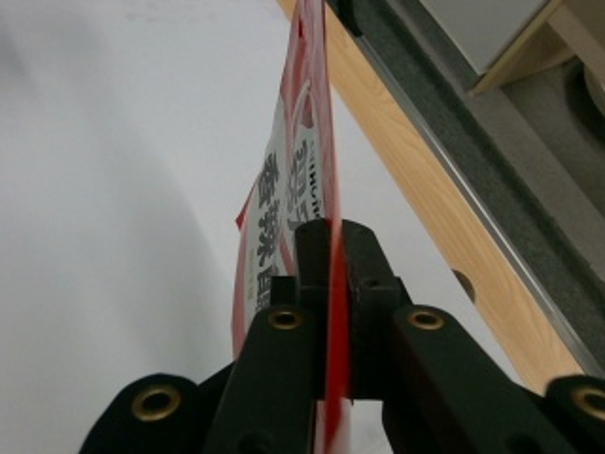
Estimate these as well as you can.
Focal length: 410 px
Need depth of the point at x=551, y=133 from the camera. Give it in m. about 1.505 meters
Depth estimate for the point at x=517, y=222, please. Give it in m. about 1.292 meters
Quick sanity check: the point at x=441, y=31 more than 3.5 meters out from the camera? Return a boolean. false
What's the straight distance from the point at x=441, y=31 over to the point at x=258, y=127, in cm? about 132.3 centimeters
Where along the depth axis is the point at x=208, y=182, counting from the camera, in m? about 0.389 meters
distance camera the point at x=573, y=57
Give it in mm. about 1713 millimeters
